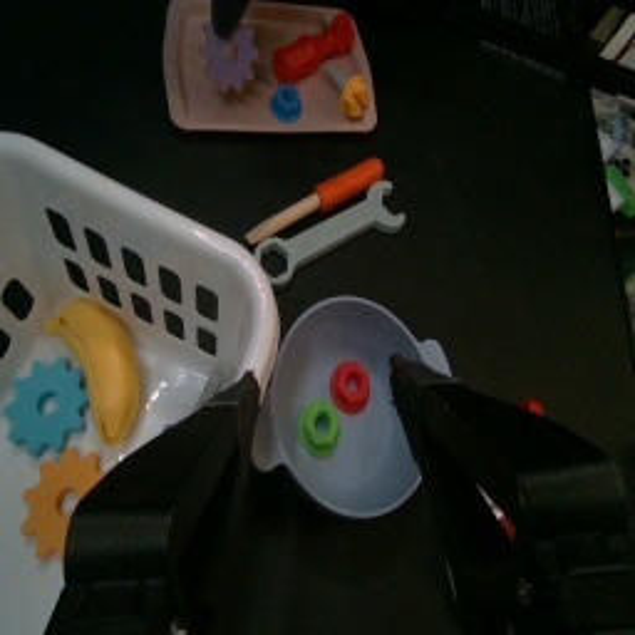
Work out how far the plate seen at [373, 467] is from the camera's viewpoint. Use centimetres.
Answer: 30.3 cm.
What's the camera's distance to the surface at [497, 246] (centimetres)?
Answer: 41.1 cm.
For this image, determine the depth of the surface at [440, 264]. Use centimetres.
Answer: 39.0 cm.
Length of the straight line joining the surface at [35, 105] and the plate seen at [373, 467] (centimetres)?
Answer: 39.2 cm.
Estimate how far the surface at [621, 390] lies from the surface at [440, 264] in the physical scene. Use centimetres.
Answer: 20.5 cm.
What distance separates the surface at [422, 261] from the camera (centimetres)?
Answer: 38.7 cm.
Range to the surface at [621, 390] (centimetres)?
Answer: 38.6 cm.
